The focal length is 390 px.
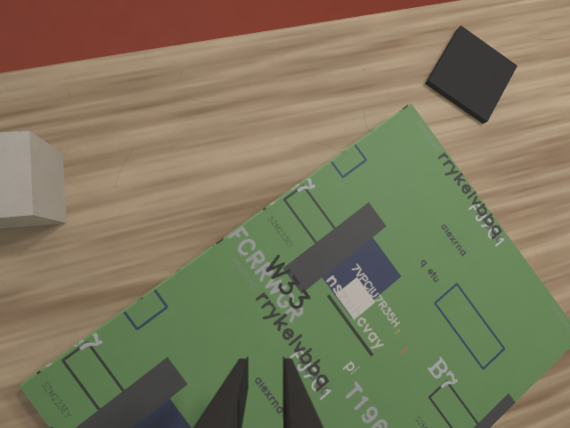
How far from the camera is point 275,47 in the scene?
233mm

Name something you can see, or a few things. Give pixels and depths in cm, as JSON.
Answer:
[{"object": "book", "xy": [336, 299], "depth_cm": 20.3}, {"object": "tile", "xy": [471, 75], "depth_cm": 24.7}, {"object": "block", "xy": [30, 181], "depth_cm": 16.8}]

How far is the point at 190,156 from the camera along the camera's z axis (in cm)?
21.7

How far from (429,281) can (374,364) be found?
2.10 inches

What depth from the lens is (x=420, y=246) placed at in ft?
0.703

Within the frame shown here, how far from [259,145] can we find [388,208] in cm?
8.0

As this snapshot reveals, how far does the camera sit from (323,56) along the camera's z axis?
237 millimetres

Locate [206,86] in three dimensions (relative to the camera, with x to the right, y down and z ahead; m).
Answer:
(-0.045, -0.072, 0.223)

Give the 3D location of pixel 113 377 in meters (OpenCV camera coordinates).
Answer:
(-0.080, 0.076, 0.182)

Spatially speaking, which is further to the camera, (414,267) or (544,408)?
(544,408)

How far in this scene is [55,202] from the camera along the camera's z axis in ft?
0.628

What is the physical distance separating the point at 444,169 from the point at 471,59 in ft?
0.270

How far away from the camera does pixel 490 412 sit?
0.210 m

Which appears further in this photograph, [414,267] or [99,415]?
[414,267]

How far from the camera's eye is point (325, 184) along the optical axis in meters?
0.210

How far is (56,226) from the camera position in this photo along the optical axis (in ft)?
0.663

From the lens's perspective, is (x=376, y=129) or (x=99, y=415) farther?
(x=376, y=129)

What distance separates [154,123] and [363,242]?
5.17 inches
